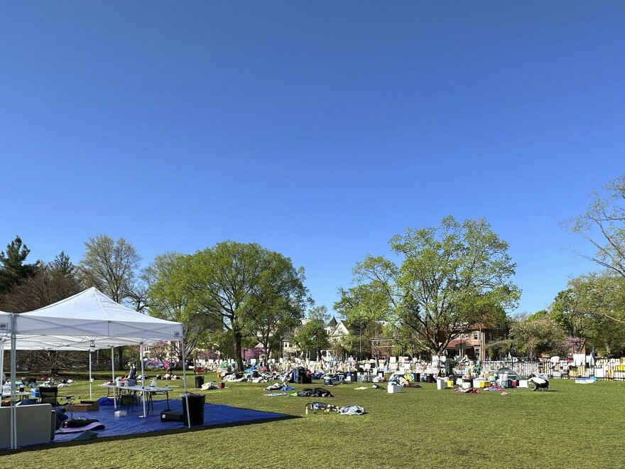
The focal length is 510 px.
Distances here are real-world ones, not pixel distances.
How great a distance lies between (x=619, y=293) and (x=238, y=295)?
28879 mm

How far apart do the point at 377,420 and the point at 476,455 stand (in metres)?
4.64

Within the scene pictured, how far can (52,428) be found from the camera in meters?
10.1

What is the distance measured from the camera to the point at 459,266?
3994 cm

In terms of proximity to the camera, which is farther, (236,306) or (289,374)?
(236,306)

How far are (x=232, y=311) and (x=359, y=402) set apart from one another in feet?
94.6

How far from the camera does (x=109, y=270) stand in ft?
168

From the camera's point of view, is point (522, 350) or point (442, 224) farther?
point (522, 350)

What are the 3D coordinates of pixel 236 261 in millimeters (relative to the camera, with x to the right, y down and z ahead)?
(-6776, 2427, 45125)

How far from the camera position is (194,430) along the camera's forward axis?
11016 millimetres

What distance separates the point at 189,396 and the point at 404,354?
216 ft

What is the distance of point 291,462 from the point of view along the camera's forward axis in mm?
7805

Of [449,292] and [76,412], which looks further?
[449,292]

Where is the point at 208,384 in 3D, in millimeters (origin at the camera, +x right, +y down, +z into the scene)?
(-5247, 7540, 25641)

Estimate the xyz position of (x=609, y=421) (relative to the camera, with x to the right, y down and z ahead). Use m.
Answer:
(7.10, 4.47, 12.18)

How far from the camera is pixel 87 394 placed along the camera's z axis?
22.8 metres

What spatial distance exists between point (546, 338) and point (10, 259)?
61.7m

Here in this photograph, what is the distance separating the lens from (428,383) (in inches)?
1122

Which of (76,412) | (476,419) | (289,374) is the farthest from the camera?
(289,374)

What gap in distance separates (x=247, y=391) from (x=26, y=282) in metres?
30.8

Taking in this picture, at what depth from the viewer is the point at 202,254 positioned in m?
44.9

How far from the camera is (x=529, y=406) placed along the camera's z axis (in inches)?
616

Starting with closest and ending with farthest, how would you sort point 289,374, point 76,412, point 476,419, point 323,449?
point 323,449 < point 476,419 < point 76,412 < point 289,374
